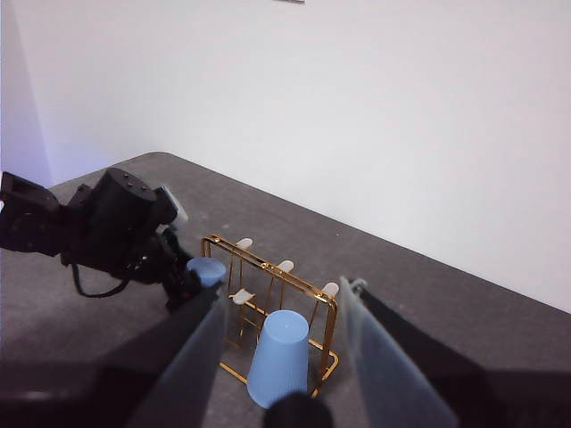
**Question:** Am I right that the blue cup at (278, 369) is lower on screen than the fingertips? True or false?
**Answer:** True

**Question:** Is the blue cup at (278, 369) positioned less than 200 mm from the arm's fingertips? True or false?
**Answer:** False

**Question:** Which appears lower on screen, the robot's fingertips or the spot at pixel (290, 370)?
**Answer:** The spot at pixel (290, 370)

